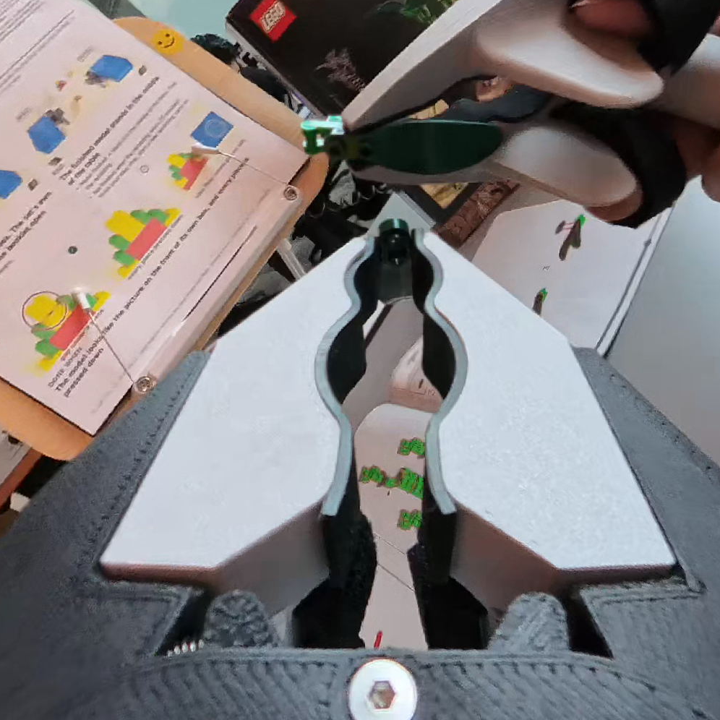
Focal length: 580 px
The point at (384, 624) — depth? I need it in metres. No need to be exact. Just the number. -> 0.33
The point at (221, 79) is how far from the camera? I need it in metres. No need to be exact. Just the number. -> 0.51
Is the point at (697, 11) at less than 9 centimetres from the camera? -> No.
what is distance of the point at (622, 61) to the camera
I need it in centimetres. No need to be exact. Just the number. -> 14
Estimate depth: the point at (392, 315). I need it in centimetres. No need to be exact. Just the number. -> 54
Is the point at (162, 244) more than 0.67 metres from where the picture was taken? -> No.
